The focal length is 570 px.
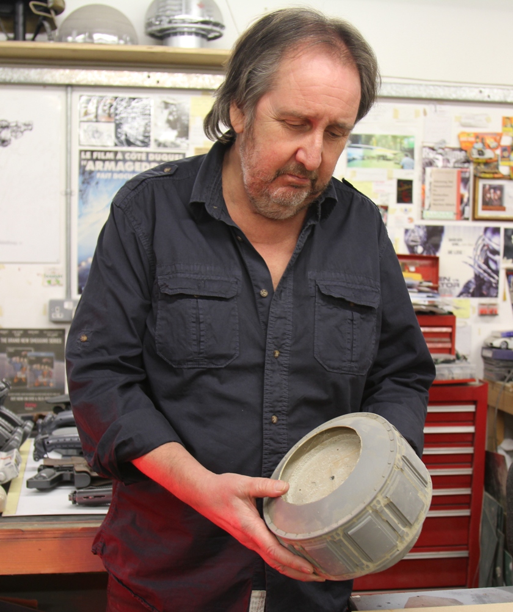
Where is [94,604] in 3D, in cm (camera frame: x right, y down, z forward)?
(-58, 107, 205)

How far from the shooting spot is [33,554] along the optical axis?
4.89 feet

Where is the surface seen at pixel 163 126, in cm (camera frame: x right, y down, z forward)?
(-40, -78, 250)

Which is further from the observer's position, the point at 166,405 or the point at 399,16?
the point at 399,16

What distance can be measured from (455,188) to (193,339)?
2.00 m

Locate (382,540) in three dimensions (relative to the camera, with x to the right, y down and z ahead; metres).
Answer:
(0.16, 0.31, 0.75)

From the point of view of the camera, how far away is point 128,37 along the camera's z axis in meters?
2.26

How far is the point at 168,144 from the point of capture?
2.51m

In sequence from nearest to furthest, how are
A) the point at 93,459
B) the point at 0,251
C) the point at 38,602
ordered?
the point at 93,459, the point at 38,602, the point at 0,251

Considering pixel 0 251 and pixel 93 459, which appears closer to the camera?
pixel 93 459

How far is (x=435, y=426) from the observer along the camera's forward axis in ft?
7.23

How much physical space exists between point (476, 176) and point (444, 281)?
51 centimetres

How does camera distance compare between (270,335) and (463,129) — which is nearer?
(270,335)

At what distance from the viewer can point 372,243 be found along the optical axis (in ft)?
4.00

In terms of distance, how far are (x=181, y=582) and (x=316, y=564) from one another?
0.41m

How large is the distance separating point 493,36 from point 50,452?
2.55 metres

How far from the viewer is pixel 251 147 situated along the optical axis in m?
1.10

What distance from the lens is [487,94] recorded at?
263 centimetres

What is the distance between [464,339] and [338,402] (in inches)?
69.5

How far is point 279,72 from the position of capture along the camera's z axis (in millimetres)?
1042

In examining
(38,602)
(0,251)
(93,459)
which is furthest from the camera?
(0,251)

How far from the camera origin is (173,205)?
1.15 metres

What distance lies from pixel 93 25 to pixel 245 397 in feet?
5.95
